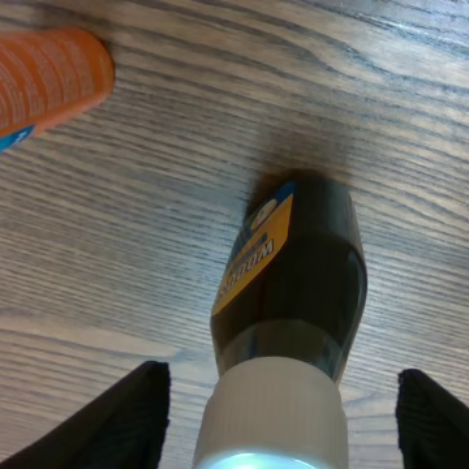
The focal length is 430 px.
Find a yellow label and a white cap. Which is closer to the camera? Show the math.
Yellow label: pixel (263, 229), depth ≈ 13.2 cm
White cap: pixel (275, 418), depth ≈ 7.0 cm
Compare the depths: 7.0 < 13.2
Answer: white cap
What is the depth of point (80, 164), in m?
0.17
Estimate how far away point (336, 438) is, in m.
0.07
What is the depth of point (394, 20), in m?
0.14
